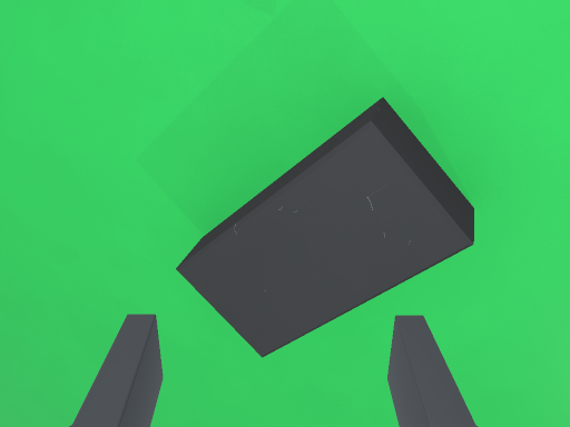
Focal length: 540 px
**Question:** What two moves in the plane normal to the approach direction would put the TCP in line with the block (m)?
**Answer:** Right: 0.018 meters, up: 0.011 meters.

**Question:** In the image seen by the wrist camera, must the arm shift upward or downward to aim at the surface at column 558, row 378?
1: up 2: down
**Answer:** 2

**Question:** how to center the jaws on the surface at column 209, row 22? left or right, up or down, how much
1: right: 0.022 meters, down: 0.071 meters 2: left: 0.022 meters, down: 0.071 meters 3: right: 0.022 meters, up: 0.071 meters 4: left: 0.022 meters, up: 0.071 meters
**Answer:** 4

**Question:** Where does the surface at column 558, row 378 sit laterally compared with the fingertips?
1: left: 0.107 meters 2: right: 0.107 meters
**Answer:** 2

